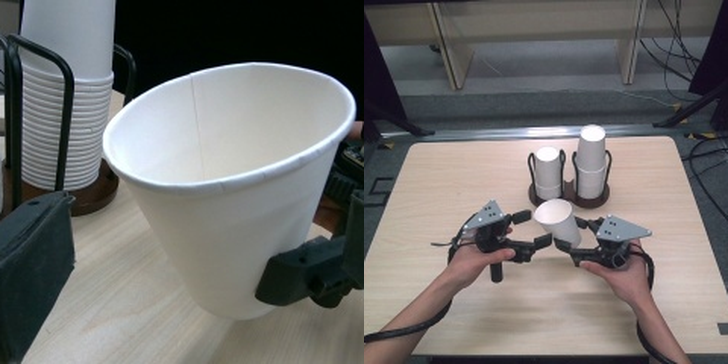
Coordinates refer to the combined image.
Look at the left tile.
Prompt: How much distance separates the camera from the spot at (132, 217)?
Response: Close to 30 cm.

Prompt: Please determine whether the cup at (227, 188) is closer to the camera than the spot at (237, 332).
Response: Yes

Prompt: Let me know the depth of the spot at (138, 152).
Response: Estimated at 13 cm.

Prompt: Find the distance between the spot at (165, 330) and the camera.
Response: I'd say 21 cm.

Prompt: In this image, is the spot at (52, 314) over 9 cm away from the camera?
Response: Yes

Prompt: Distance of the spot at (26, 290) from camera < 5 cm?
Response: No

